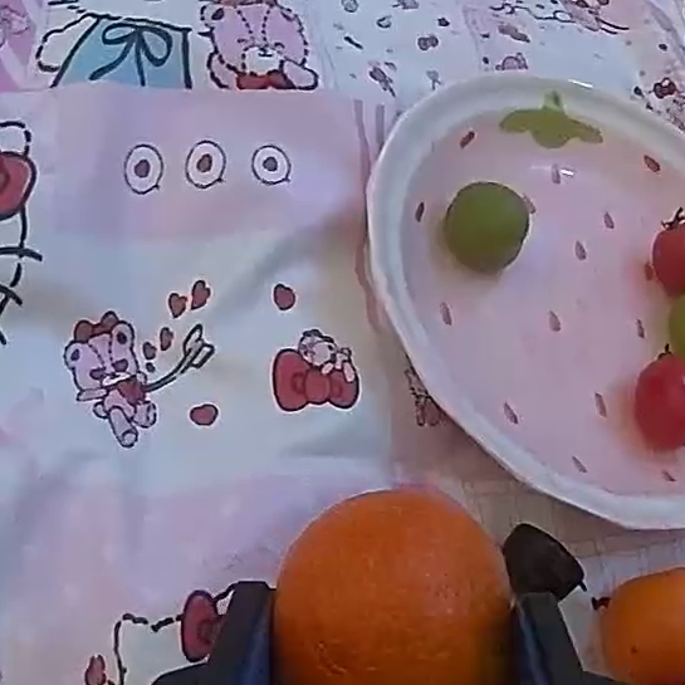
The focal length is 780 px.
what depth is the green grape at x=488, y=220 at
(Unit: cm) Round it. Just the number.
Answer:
27
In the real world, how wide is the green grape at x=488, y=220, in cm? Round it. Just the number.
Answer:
3
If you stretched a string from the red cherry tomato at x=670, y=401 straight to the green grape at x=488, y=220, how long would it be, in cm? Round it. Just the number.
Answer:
9
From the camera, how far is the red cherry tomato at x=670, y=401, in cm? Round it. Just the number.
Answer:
27
